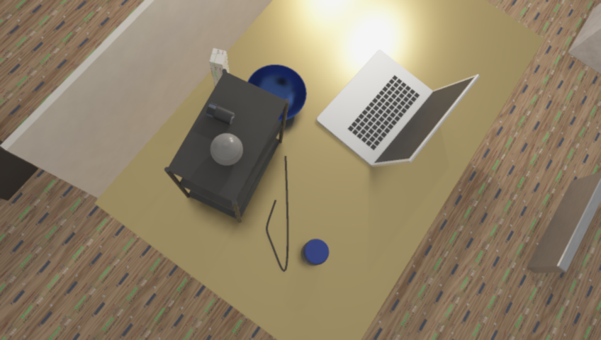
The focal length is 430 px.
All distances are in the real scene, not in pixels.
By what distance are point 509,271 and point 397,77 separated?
1.232m

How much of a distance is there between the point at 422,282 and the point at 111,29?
1.998 meters

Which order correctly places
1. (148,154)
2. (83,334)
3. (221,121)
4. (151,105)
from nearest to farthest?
1. (221,121)
2. (148,154)
3. (151,105)
4. (83,334)

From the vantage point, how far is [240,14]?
182.3 centimetres

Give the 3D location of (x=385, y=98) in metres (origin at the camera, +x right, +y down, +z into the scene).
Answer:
(0.287, -0.241, 1.432)

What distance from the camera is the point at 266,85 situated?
1404 mm

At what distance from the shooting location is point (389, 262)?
1.307 m

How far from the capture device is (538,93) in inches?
92.30

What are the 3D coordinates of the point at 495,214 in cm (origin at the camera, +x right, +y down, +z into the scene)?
(98.1, 22.3, 214.4)

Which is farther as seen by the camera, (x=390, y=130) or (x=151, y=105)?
(x=151, y=105)

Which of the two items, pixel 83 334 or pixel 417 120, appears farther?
pixel 83 334

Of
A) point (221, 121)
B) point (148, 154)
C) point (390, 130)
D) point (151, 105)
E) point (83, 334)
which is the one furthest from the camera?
point (83, 334)

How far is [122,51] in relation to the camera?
4.139ft

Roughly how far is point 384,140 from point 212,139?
615mm

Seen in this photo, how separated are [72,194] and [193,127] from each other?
4.115 feet

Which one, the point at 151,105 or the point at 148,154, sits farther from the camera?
the point at 151,105

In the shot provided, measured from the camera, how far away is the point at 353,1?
1530mm

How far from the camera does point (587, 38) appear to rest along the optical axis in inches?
90.04

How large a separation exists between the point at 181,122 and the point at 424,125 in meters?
0.754

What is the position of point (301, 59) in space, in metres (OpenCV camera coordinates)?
(0.004, -0.375, 1.451)

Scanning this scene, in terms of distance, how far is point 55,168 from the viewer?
133.5cm

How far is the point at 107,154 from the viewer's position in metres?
1.564

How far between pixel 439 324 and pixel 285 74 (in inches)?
54.04
